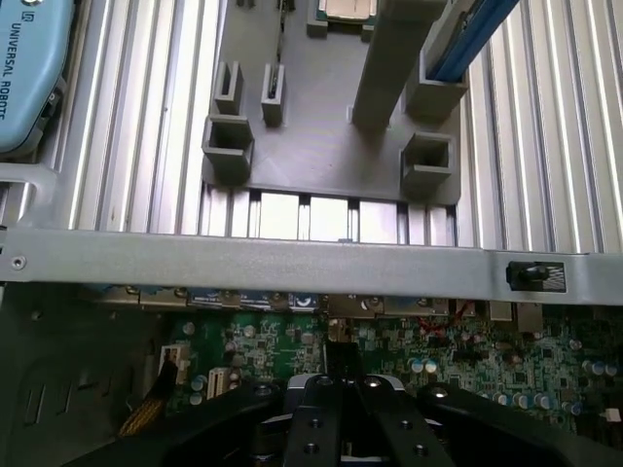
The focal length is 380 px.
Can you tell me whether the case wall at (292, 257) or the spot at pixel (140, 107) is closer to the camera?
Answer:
It's the case wall at (292, 257).
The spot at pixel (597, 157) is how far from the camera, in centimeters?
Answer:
The depth is 32.5 cm.
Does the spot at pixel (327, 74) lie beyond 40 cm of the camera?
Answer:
No.
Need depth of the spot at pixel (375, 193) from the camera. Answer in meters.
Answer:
The spot at pixel (375, 193) sits about 0.306 m away.
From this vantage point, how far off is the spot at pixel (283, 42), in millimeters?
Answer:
Somewhere near 327 mm.
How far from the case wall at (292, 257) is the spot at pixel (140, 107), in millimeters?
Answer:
My estimate is 266 mm.
